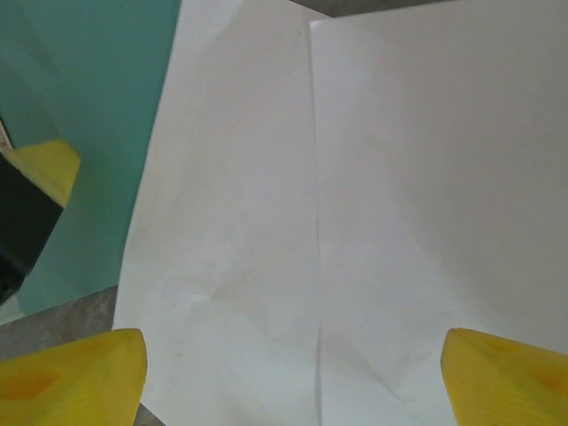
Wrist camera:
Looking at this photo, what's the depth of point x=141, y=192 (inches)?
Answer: Roughly 8.9 in.
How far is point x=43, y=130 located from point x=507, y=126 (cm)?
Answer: Roughly 28.5 cm.
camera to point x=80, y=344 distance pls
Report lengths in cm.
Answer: Roughly 8.3 cm.
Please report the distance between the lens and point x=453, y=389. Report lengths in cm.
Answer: Roughly 8.8 cm.
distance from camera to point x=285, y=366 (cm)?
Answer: Roughly 20.6 cm.
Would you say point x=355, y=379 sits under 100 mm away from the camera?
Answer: No.
